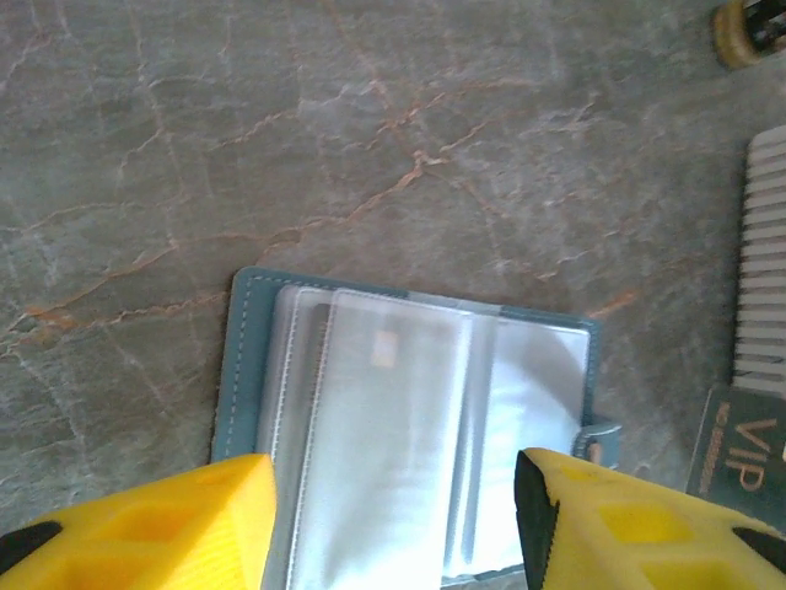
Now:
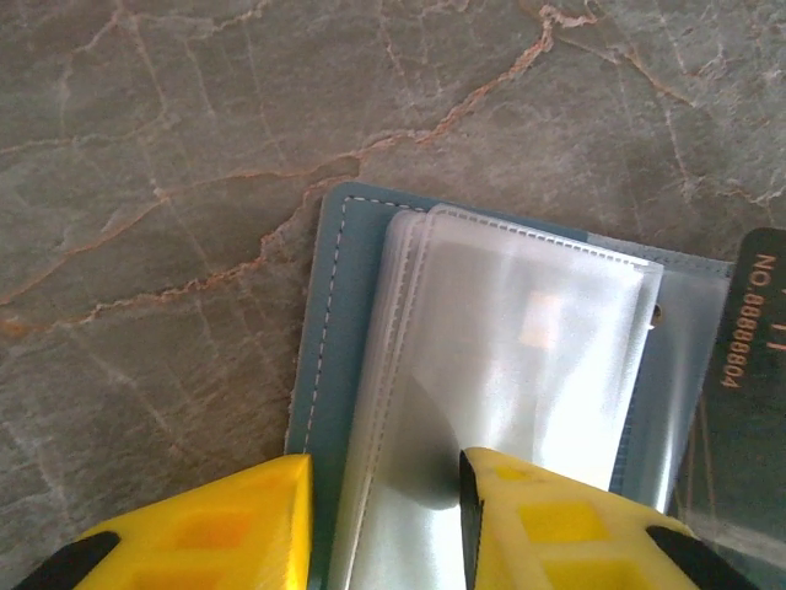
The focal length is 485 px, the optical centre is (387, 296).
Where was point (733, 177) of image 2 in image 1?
[527, 261]
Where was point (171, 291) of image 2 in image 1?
[173, 306]
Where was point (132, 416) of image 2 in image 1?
[137, 388]
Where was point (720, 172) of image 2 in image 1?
[519, 258]
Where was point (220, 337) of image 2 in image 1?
[202, 339]
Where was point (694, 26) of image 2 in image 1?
[504, 170]
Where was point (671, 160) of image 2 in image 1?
[490, 248]
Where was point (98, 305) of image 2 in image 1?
[124, 312]
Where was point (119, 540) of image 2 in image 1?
on the gripper
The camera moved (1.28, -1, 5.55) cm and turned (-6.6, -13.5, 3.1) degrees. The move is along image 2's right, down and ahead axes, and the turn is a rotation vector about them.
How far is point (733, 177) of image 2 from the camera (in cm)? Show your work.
Same point in image 1: (527, 261)
Lens distortion: small
With the camera's turn undone = (527, 261) rotated by (6.6, 13.5, -3.1) degrees = (662, 185)
Shift in x = 662 − 733 = -71 px
Pixels from centre = 662 − 387 = 275 px
Depth = (focal length × move right − pixels from centre × move ahead) / shift = (485 × 1.28 − 275 × 5.55) / (-71) = (620.8 − 1526.25) / (-71) = -905.45 / (-71) = 12.8 cm
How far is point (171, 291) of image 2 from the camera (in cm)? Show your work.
Same point in image 1: (173, 306)
Lens distortion: small
With the camera's turn undone = (173, 306) rotated by (6.6, 13.5, -3.1) degrees = (298, 259)
Shift in x = 298 − 171 = 127 px
Pixels from centre = 298 − 387 = -89 px
Depth = (focal length × move right − pixels from centre × move ahead) / shift = (485 × 1.28 − (-89) × 5.55) / 127 = (620.8 − (-493.95)) / 127 = 1114.75 / 127 = 8.8 cm
